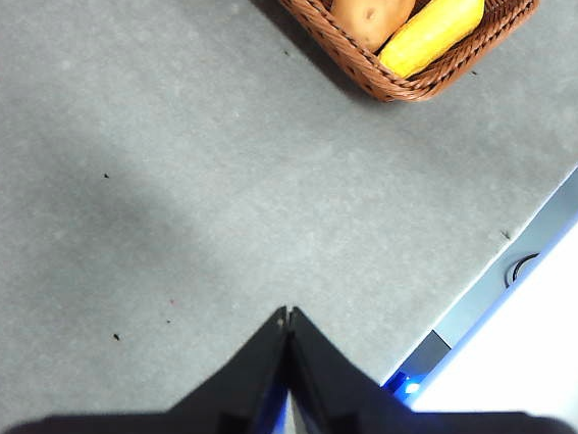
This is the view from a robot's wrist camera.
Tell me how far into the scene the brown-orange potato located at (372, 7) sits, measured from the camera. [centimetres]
39.1
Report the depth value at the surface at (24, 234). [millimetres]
336
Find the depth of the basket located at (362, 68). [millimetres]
366
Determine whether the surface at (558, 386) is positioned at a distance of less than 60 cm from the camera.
Yep
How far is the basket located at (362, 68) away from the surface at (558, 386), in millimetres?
288
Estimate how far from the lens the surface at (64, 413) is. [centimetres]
29.9
